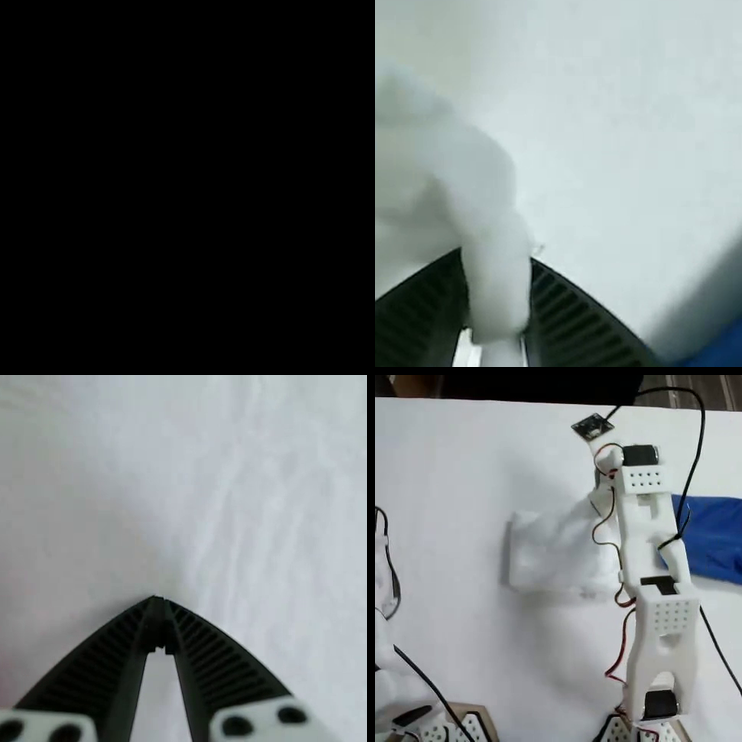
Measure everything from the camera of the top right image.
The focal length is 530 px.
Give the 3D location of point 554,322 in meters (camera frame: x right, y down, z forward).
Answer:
(-0.001, 0.028, 0.106)

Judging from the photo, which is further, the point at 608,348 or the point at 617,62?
the point at 617,62

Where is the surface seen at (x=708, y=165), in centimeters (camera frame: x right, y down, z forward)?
(5.0, -0.6, 18.0)

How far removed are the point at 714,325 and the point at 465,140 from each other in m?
0.111

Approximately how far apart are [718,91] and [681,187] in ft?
0.108

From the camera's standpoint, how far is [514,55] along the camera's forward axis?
0.535ft

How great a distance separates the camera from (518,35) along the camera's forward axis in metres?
0.162

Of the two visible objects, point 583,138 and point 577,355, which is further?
point 583,138

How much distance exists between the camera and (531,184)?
173 millimetres

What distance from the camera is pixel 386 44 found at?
15.7cm

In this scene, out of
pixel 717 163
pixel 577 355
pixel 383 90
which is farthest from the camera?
pixel 717 163

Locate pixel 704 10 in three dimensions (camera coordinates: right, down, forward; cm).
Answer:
(4.5, -5.4, 16.8)

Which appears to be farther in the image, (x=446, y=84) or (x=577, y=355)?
(x=446, y=84)

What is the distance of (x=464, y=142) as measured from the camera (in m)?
0.163

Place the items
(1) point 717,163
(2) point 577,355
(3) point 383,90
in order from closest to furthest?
1. (2) point 577,355
2. (3) point 383,90
3. (1) point 717,163

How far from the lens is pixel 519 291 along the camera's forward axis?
121 mm

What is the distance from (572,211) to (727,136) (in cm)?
5.7

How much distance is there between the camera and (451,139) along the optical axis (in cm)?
16.1

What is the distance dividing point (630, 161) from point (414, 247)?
0.247 feet

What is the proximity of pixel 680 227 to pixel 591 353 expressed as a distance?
0.096 meters

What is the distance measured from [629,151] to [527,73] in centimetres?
4.2

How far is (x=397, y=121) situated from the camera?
15.5 centimetres

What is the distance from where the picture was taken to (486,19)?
15.9cm
